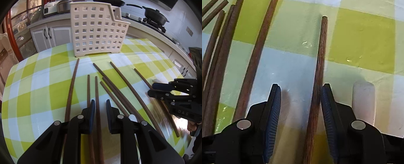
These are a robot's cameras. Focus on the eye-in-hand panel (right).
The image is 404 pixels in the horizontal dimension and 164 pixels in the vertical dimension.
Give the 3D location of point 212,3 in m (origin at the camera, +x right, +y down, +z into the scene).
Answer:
(-0.104, -0.086, 0.179)

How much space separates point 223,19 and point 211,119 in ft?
0.333

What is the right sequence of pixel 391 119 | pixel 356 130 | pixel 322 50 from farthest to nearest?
pixel 322 50 → pixel 391 119 → pixel 356 130

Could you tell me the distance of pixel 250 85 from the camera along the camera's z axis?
0.470 feet

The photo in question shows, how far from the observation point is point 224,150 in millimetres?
65

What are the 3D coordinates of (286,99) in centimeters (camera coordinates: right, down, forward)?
(-1.2, 1.4, 13.9)

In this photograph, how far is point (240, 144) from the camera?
7.0 cm

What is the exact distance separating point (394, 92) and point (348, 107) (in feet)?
0.191

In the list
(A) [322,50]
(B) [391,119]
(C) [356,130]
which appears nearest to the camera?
(C) [356,130]

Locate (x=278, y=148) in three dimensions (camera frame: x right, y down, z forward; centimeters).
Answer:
(-1.7, 4.9, 12.7)

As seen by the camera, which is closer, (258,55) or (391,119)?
(391,119)

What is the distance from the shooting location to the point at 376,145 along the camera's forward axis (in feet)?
0.224

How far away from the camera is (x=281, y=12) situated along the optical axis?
16.6cm

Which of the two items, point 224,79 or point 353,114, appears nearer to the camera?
point 353,114

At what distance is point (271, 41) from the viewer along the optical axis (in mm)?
156

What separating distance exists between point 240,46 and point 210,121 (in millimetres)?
71

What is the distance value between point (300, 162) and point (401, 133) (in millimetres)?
77

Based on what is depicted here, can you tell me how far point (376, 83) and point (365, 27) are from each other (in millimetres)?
53

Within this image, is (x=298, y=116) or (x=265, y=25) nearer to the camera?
(x=298, y=116)

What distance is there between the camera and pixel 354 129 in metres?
0.079

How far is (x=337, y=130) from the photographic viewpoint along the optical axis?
82 millimetres

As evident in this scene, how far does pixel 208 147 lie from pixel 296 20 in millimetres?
130

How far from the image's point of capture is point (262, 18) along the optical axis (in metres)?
0.165
